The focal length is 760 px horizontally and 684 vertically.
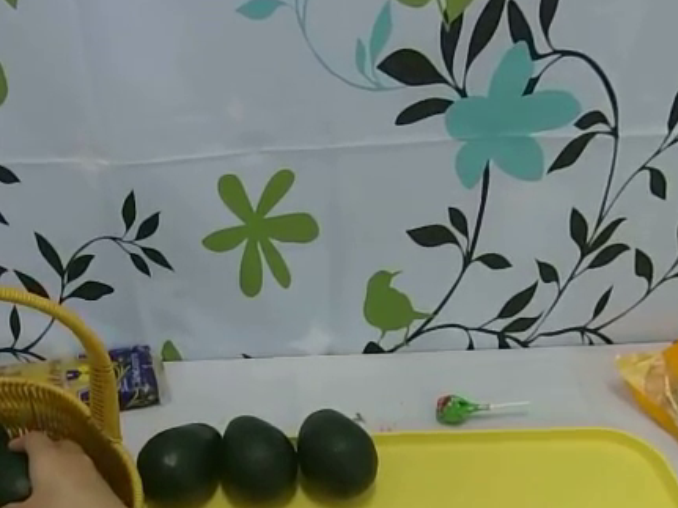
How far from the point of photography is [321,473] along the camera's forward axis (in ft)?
1.949

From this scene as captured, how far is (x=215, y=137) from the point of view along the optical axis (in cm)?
61.7

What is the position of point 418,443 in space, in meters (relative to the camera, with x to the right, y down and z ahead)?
(0.067, 0.183, 0.655)

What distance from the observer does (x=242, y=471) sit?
589 millimetres

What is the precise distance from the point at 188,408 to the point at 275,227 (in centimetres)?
20.8

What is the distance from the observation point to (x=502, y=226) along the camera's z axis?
0.713 m

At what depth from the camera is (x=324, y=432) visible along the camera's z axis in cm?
60.4

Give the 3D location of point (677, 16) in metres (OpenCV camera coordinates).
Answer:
(0.240, -0.186, 0.616)

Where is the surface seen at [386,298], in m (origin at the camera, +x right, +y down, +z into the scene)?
(0.043, 0.049, 0.738)

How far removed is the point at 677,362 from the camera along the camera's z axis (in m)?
0.721

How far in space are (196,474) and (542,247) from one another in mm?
384

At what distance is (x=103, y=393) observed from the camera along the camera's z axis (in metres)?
0.532

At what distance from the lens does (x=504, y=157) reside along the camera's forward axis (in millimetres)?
674

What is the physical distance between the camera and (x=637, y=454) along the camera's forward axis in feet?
2.163

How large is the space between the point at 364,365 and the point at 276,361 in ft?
0.295
